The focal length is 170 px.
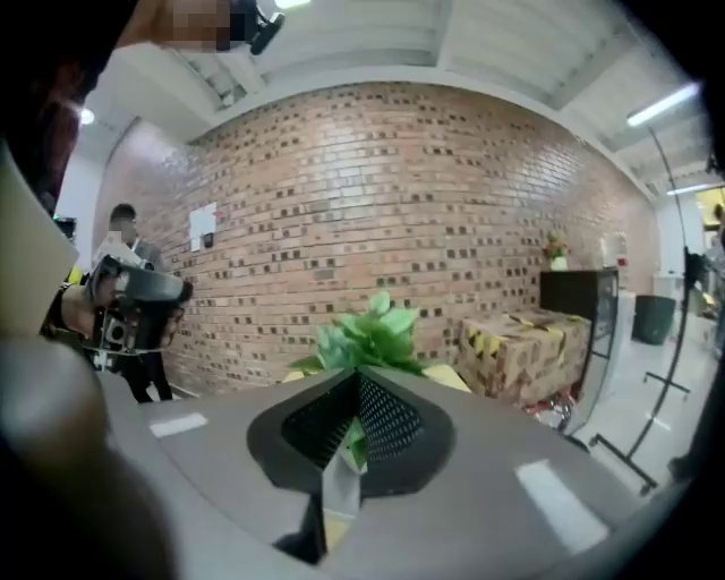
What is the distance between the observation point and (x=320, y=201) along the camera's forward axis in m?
0.882

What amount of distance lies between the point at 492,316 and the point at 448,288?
0.314 m

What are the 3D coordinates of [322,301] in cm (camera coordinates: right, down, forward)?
(-21.2, 8.2, 91.4)

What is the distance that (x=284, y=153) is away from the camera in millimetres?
882

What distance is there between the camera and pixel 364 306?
88.9 cm

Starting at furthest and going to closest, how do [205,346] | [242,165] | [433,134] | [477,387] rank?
1. [205,346]
2. [242,165]
3. [433,134]
4. [477,387]

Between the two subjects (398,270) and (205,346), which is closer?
(398,270)

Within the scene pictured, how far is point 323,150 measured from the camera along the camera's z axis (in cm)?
85.7

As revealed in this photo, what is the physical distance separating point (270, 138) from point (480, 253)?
5.068 ft

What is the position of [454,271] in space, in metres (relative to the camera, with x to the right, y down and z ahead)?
(0.494, -0.082, 0.834)

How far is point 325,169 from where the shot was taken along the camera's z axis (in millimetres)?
866

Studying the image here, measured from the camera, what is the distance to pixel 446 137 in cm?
78.6

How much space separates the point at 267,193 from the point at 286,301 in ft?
2.263

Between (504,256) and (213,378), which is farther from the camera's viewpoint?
(213,378)

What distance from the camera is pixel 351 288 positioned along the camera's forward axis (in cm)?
89.1

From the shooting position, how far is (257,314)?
972mm

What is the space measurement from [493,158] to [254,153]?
1.598 m

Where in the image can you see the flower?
(369,335)
